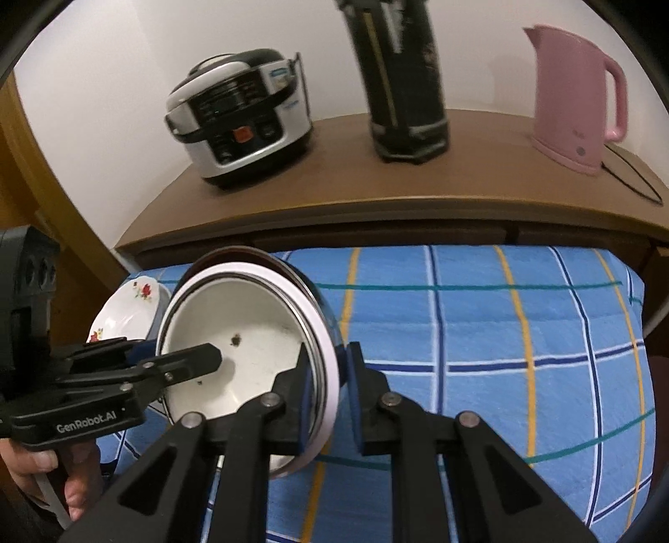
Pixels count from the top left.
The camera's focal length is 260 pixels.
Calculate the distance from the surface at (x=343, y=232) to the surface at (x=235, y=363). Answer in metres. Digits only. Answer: 0.198
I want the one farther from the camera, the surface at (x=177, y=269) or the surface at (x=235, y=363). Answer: surface at (x=177, y=269)
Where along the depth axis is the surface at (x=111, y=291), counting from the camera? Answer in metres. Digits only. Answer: 0.413
